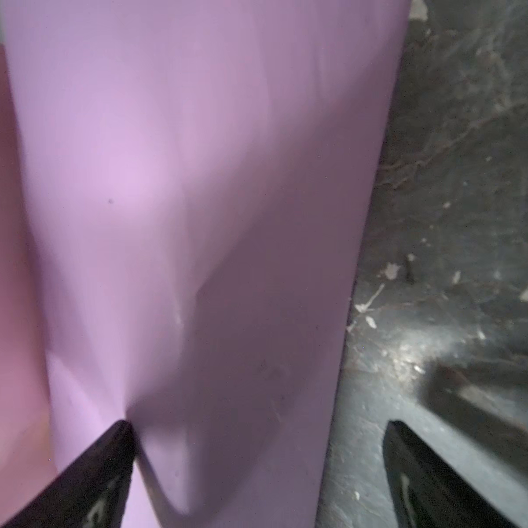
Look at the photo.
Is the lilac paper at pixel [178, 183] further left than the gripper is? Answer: Yes.
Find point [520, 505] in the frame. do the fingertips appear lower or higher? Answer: Higher.
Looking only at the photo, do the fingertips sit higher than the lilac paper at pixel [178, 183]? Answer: No.
